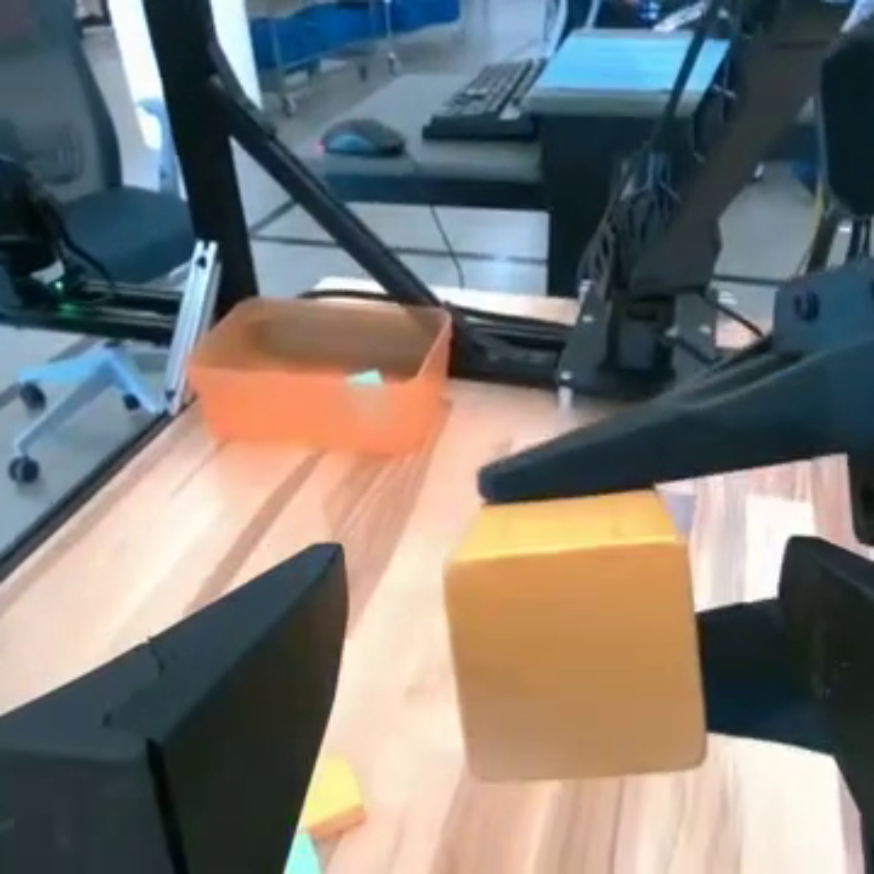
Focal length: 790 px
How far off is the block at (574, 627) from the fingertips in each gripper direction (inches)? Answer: You'd move 0.0 inches to the right, 0.0 inches down and 0.5 inches back.
